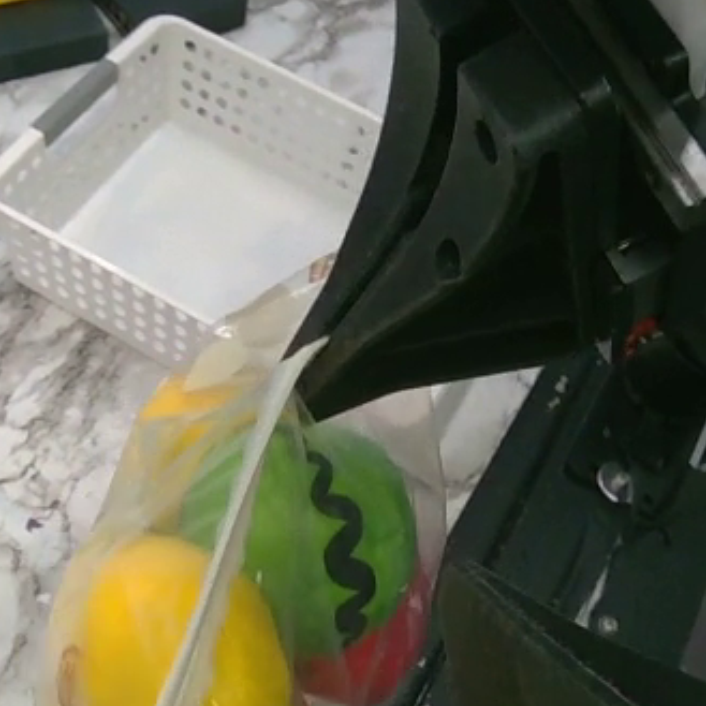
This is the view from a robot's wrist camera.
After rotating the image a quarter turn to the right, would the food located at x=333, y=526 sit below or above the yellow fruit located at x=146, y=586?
below
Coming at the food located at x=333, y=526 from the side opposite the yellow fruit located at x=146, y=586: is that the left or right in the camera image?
right
